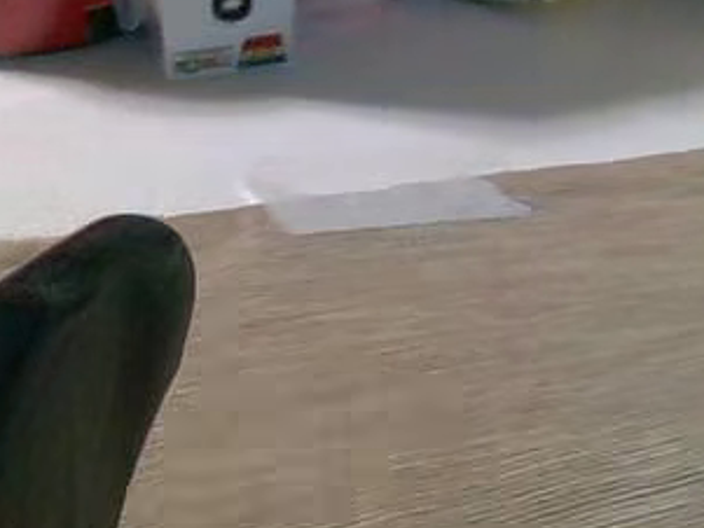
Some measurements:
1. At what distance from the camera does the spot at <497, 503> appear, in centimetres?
18.2 centimetres
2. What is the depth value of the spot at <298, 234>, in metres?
0.247 metres
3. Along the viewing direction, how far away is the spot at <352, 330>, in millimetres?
219 millimetres
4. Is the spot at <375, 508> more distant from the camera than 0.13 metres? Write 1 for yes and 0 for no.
1
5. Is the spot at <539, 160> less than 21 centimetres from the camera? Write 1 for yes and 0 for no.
0
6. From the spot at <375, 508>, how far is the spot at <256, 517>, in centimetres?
2.2 centimetres
